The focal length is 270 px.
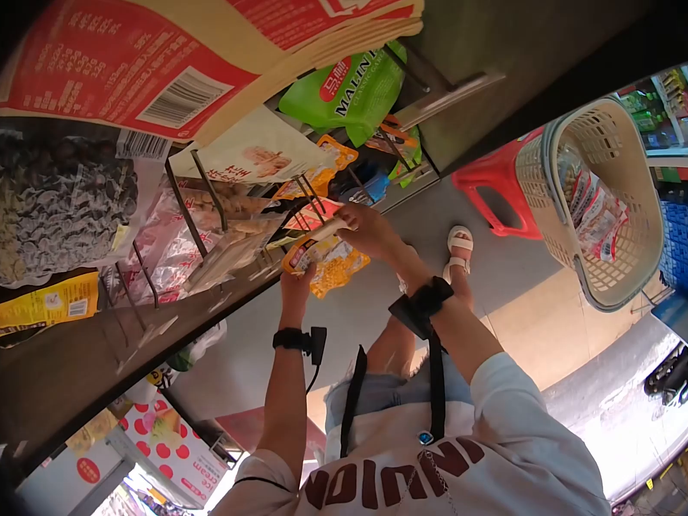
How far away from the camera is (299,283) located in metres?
0.48

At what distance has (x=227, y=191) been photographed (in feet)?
1.30

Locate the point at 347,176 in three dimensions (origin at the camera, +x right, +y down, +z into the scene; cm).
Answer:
(0.8, -23.4, 73.3)

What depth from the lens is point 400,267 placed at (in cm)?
32.7

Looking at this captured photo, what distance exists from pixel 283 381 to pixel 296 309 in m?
0.14

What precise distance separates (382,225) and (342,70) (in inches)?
8.52

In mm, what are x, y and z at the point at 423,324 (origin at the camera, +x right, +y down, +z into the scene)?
(106, 89, 334)

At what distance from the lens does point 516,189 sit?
21.94 inches

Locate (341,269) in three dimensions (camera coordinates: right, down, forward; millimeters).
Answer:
(-6, 26, 589)

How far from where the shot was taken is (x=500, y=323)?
1.20 metres

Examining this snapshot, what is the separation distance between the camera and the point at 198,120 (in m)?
0.10

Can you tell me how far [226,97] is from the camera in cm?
8.7

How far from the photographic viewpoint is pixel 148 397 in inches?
15.17

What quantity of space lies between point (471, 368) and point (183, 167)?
42.9cm

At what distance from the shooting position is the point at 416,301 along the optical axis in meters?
0.32
